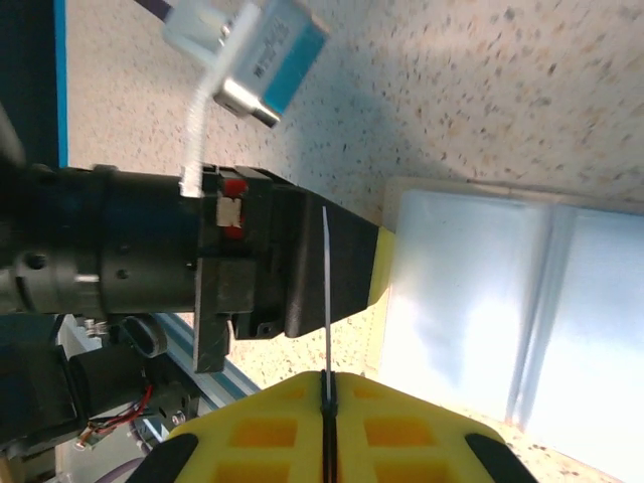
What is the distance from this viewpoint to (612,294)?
0.455 ft

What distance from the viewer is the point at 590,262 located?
143 mm

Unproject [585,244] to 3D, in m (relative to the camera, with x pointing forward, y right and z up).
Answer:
(0.144, 0.097, 0.001)

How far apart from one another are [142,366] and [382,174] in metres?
0.33

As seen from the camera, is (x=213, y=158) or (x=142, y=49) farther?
(x=142, y=49)

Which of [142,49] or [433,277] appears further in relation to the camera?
[142,49]

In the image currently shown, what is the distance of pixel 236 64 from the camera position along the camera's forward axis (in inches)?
5.10

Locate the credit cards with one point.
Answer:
(326, 282)

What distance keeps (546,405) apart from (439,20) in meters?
0.17

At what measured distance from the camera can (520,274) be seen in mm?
158

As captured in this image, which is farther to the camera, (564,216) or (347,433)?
(564,216)

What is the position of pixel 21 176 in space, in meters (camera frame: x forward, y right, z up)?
(0.124, -0.096, 0.022)

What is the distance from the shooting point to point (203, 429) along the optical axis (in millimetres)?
64

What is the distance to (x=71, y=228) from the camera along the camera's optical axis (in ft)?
0.42

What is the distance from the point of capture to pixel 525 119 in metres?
0.16

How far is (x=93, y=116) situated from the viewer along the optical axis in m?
0.45

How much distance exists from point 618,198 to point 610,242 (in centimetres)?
1.7

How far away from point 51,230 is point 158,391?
1.040 feet
